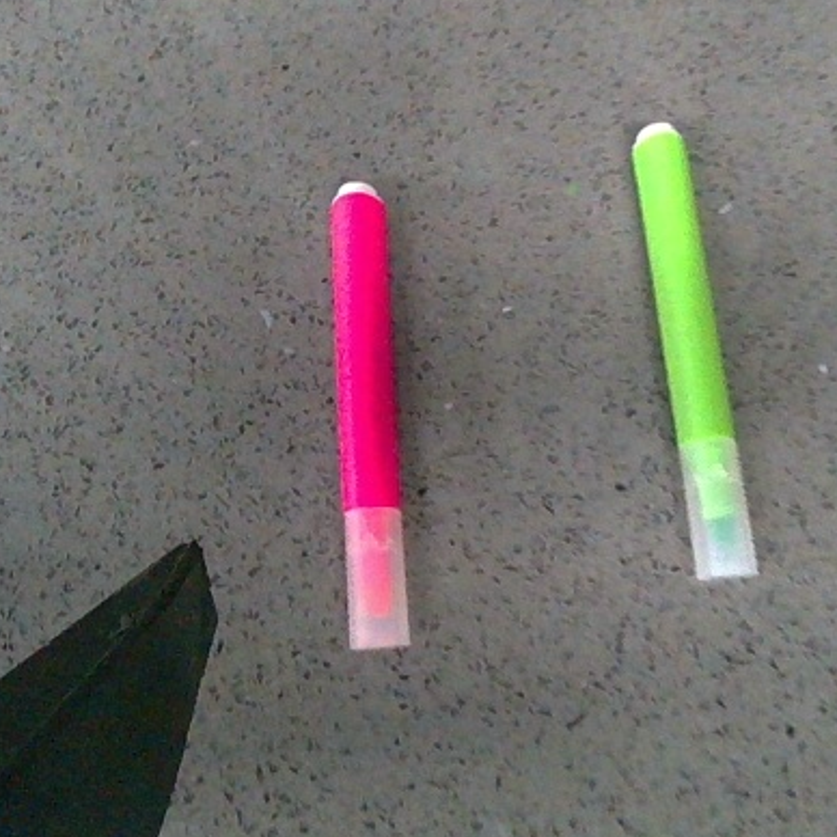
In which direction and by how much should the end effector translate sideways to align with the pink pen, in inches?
Probably 1.5 in to the left.
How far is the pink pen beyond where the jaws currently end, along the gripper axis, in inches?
About 4.5 in.
